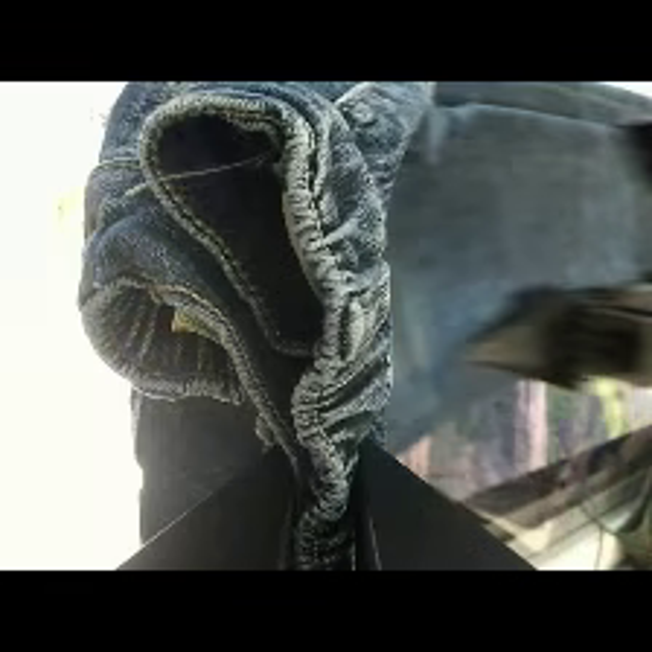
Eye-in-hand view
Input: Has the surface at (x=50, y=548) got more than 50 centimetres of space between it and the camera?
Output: no
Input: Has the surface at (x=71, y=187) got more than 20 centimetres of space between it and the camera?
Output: yes
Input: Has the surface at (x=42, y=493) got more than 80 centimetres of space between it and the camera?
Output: no
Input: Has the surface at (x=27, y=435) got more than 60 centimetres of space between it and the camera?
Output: no
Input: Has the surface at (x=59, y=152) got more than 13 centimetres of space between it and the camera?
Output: yes
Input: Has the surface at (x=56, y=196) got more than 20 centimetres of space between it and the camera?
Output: yes
